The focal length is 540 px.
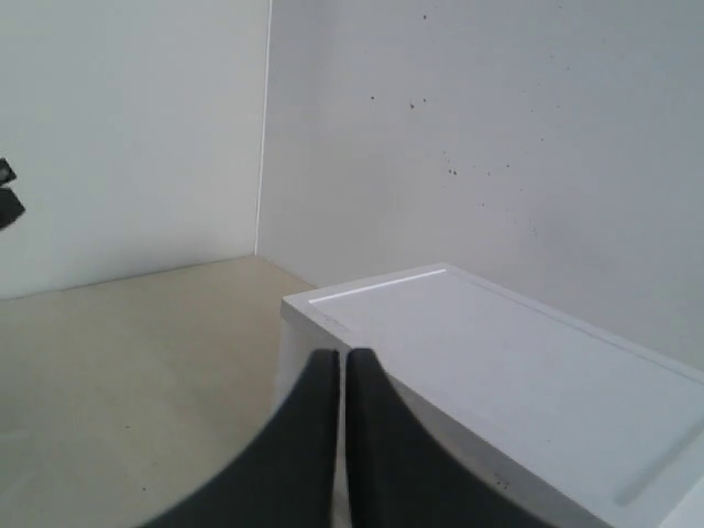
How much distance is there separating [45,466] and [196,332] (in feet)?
1.150

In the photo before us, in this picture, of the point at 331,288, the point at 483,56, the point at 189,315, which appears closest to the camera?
the point at 331,288

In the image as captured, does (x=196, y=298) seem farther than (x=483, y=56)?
Yes

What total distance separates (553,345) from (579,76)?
14.98 inches

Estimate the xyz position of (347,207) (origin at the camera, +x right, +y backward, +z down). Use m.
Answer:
(-0.007, -1.062, -0.069)

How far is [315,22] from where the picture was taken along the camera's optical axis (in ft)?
3.502

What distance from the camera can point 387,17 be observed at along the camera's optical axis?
92.6 centimetres

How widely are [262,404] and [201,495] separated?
0.730 m

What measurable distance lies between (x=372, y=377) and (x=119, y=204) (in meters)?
1.074

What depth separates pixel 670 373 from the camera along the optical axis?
48.5cm

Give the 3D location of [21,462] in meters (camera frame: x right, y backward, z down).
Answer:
(-0.366, -0.608, 0.245)

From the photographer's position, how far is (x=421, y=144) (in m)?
0.904

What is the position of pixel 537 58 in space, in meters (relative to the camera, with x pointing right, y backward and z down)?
(0.253, -0.739, -0.249)

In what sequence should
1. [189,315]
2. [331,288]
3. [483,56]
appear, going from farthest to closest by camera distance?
[189,315] → [483,56] → [331,288]

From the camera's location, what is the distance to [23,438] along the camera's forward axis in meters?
0.645

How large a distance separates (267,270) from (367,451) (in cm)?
119.7

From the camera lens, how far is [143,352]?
0.858 m

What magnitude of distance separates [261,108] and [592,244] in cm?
78.7

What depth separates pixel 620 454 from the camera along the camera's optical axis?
14.41 inches

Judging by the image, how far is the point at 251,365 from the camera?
0.855 m

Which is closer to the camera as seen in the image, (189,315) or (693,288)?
(693,288)

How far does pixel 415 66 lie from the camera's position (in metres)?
0.895
